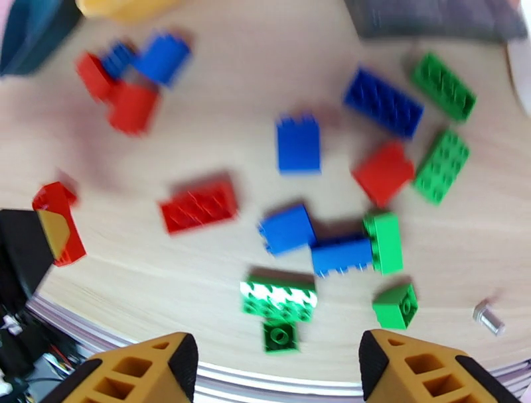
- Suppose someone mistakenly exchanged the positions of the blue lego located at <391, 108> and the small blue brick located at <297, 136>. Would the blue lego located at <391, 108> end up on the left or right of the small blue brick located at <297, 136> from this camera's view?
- Left.
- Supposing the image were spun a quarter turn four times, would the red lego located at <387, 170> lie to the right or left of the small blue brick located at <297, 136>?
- Right.
